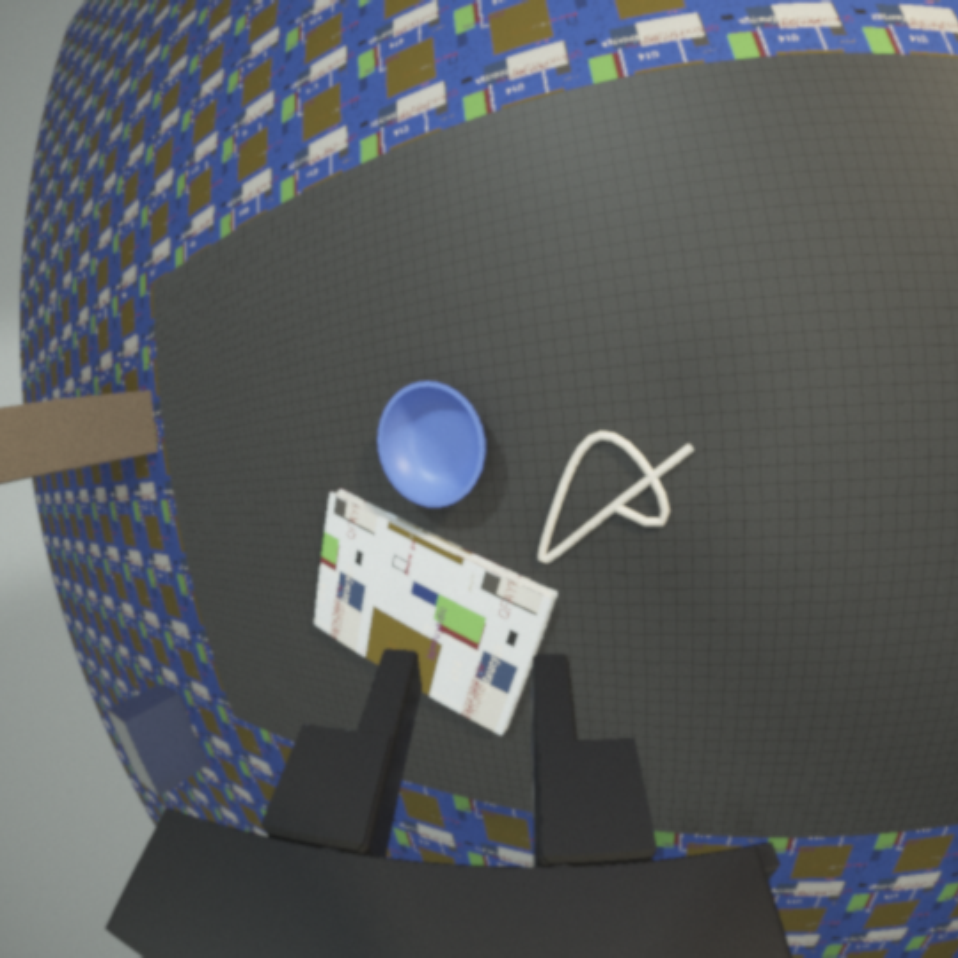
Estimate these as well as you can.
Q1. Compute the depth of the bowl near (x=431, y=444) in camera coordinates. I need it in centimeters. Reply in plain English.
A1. Measured from the camera, the bowl is 36.0 cm away.

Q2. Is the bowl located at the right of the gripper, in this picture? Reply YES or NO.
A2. NO.

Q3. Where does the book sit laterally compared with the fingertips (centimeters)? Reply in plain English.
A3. Measured left/right from the fingertips, the book sits 5.6 cm left.

